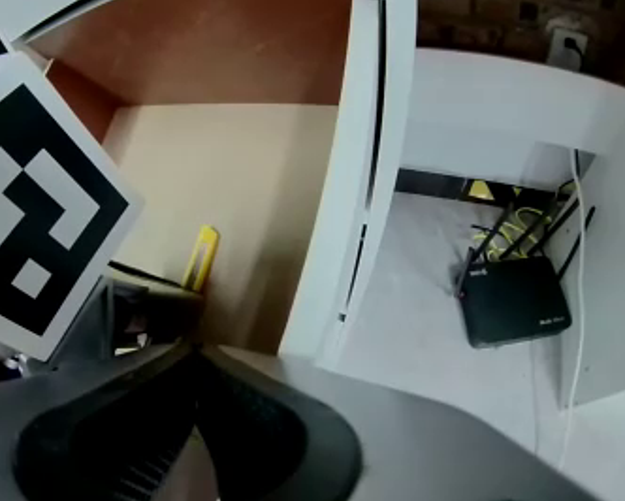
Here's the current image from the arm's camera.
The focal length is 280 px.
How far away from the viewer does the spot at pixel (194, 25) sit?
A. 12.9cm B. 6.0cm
A.
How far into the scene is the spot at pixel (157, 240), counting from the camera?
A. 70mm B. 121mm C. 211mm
C.
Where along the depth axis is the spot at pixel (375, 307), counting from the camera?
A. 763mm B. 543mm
A.
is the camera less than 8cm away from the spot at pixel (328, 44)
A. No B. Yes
A.
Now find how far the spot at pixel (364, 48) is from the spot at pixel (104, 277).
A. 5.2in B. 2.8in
A.
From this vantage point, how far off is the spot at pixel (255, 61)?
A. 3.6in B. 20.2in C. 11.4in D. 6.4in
D.
